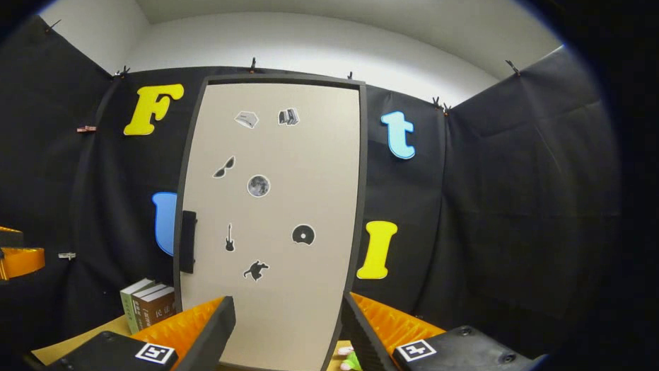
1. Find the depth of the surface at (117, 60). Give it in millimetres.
517 millimetres
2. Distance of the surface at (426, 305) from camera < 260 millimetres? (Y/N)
N
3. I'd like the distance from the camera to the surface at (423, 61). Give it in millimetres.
641 millimetres
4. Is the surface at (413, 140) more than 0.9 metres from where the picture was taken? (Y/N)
N
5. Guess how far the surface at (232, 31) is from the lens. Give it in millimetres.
578 millimetres
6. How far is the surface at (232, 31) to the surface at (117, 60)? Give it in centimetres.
58.4 centimetres
